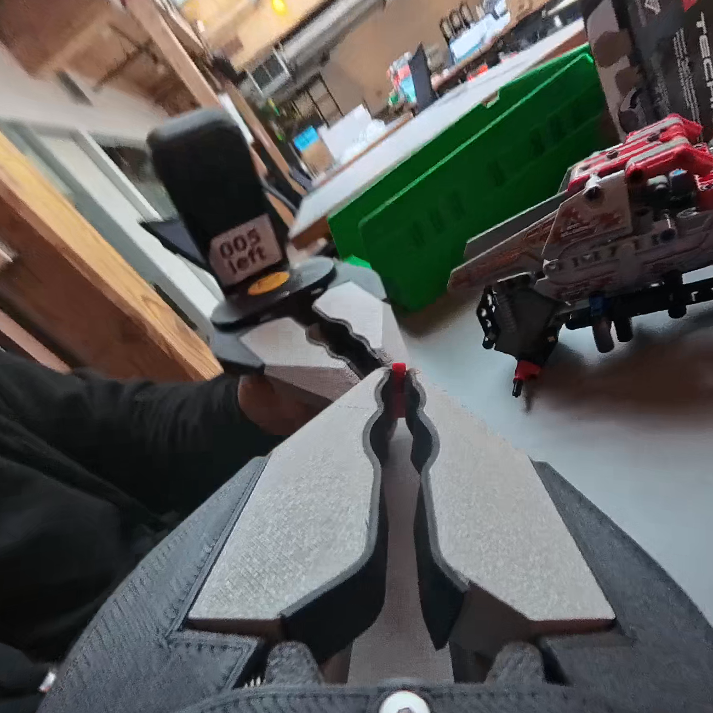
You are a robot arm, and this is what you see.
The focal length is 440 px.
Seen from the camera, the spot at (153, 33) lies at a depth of 479cm.
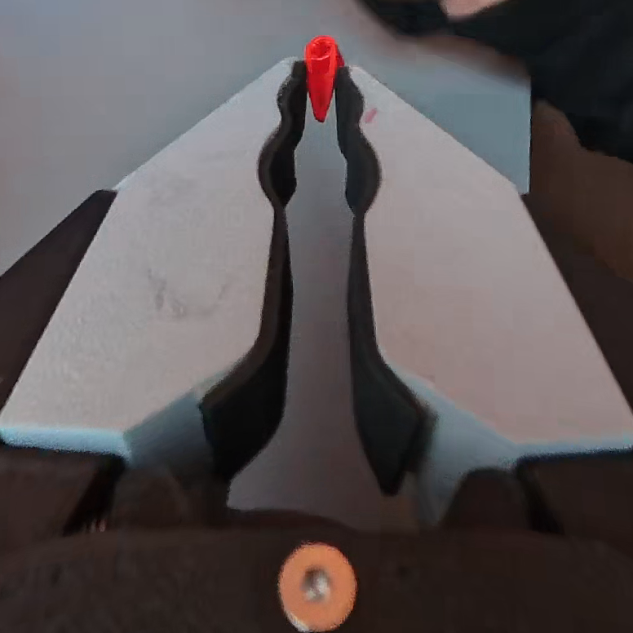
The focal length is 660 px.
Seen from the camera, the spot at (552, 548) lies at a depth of 6cm.
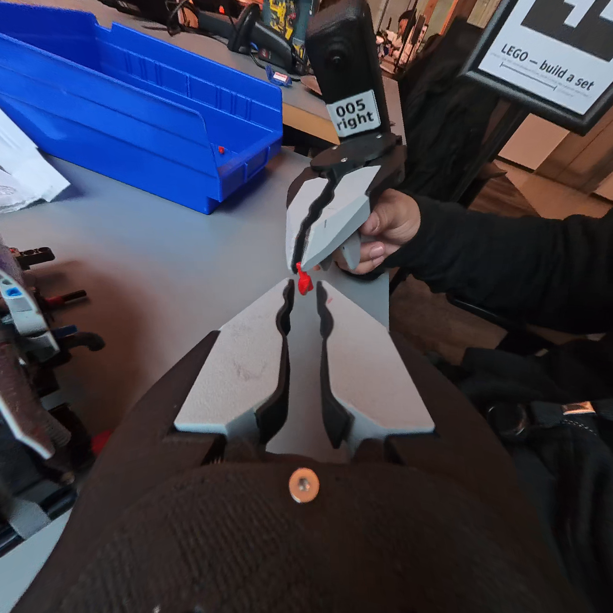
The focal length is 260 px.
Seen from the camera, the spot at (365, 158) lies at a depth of 20cm.
